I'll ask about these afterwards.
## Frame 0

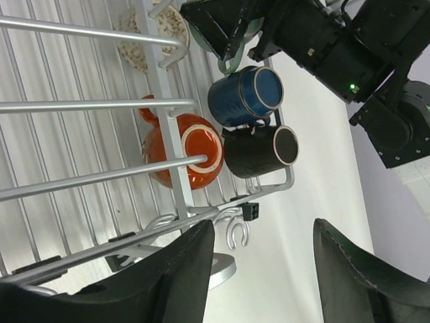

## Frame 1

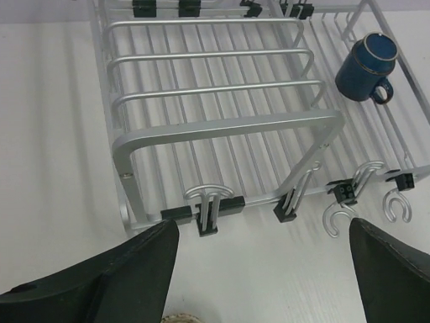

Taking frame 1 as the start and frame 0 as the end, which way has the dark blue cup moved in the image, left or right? left
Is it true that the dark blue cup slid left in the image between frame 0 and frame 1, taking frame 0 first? no
